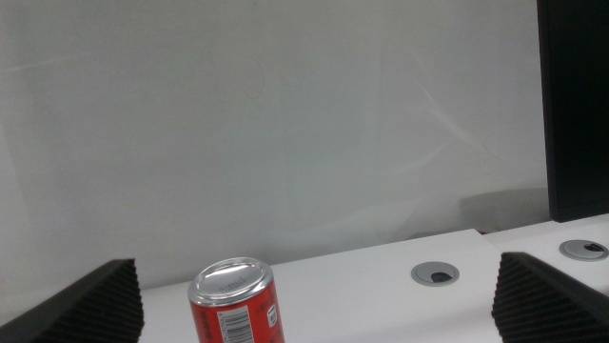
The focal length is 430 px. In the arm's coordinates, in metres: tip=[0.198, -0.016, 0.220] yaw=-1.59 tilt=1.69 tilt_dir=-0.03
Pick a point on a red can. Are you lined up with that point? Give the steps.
Red can: at (239, 304)
Spot straight below the gripper: below the picture
Error right in the picture ≈ -0.056 m
Error up in the picture ≈ 0.130 m
Picture right, in the arm's axes = (cos(yaw), sin(yaw)) = (cos(-1.59), sin(-1.59)) = (-0.019, -1.000)
Picture up, in the arm's axes = (-sin(yaw), cos(yaw)) = (1.000, -0.019)
Move = error right * picture right + error up * picture up = -0.056 * (-0.019, -1.000) + 0.130 * (1.000, -0.019) = (0.131, 0.054) m
Goal = tip + move = (0.198, -0.016) + (0.131, 0.054) = (0.329, 0.038) m
Length of the move = sqrt(0.131^2 + 0.054^2) = 0.142 m
Lined up (within 0.02 m)? 0.142 >= 0.02, so no
